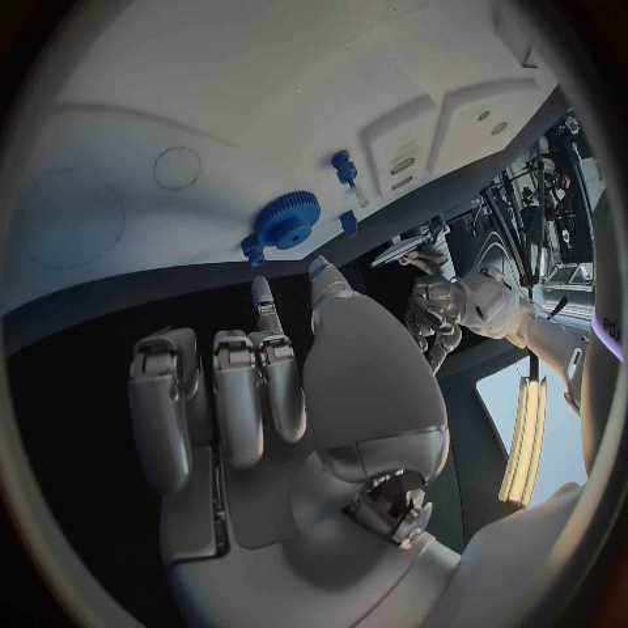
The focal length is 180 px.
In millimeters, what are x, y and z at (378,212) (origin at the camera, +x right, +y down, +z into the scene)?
(111, -129, 249)

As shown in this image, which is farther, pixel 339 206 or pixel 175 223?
pixel 339 206

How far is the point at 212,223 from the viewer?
10.7 cm

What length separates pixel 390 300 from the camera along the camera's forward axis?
8.525ft

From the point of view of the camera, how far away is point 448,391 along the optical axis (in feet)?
5.605

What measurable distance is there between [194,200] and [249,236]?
0.071m

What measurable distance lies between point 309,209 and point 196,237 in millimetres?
89

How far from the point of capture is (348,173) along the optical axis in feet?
0.330

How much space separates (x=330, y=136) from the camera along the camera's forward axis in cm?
8.3

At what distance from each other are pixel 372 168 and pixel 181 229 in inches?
5.84

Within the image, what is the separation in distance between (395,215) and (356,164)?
0.235 metres

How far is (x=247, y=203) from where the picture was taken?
10.9 centimetres

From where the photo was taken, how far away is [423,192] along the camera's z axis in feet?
0.750

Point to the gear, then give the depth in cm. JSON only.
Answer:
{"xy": [288, 217], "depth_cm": 13.0}

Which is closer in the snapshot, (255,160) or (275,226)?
(255,160)

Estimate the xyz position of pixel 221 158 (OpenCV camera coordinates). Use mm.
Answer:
(-42, -60, 66)

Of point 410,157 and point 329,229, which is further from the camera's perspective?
point 329,229

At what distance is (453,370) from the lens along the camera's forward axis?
1.971m
